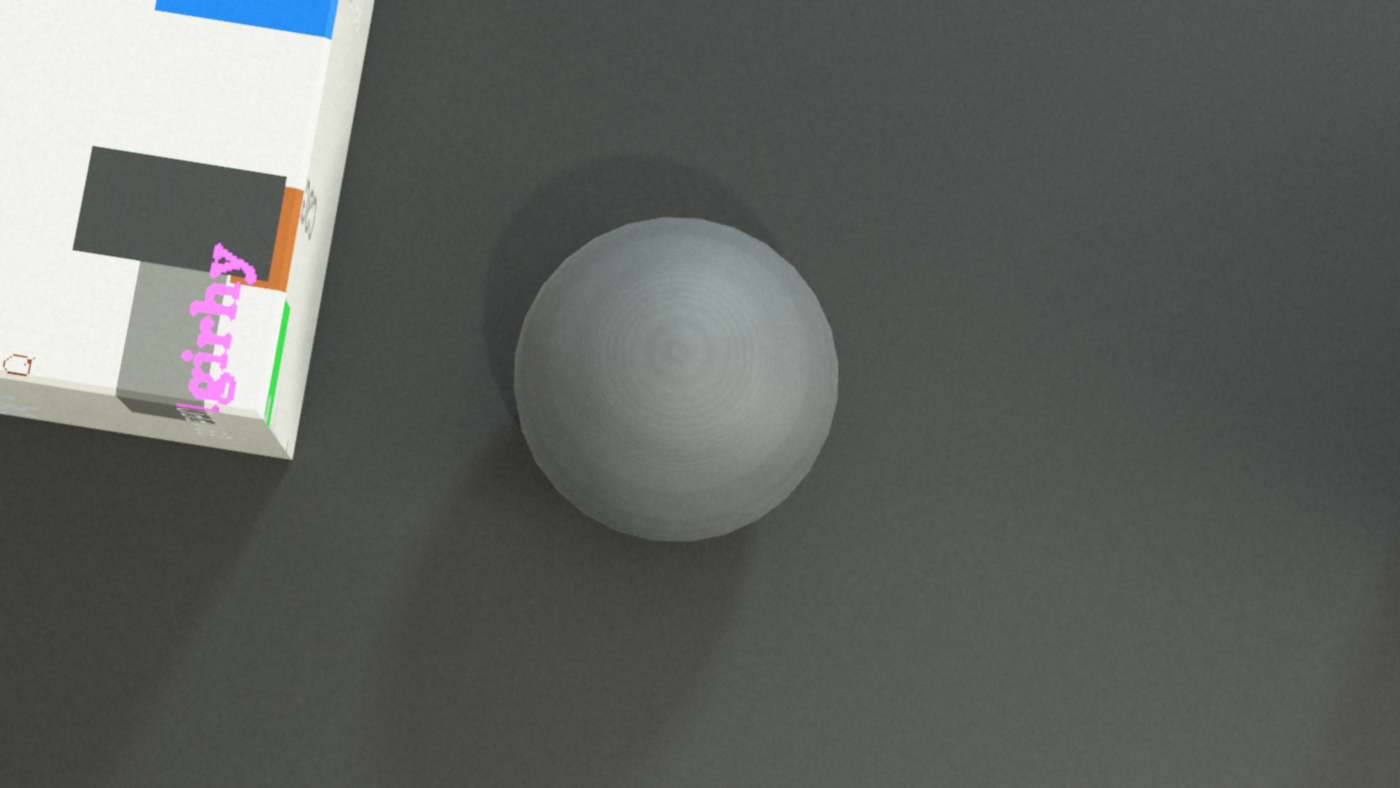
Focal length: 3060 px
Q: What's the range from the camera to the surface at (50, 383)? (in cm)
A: Approximately 35.7 cm.
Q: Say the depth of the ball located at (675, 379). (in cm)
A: Around 35.6 cm.
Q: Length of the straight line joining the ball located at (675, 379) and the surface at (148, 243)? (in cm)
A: Close to 6.4 cm.
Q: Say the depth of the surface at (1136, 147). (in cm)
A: About 40.3 cm.
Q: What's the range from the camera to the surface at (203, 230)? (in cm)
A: Its depth is about 36.0 cm.
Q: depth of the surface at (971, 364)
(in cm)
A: Close to 39.7 cm.
